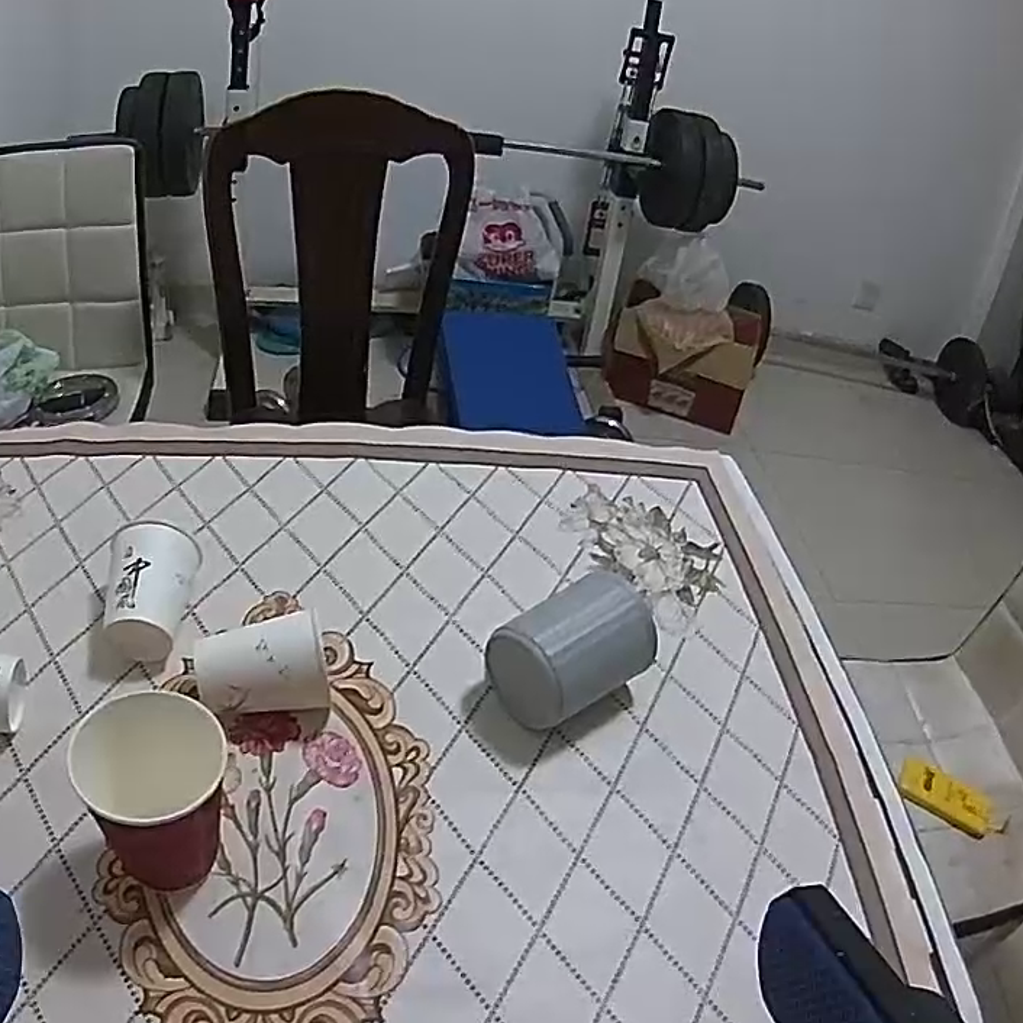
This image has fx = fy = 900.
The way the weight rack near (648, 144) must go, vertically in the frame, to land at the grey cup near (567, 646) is down.
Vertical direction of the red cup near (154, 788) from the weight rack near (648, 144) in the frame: down
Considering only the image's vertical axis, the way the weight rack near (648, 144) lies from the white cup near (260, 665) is up.
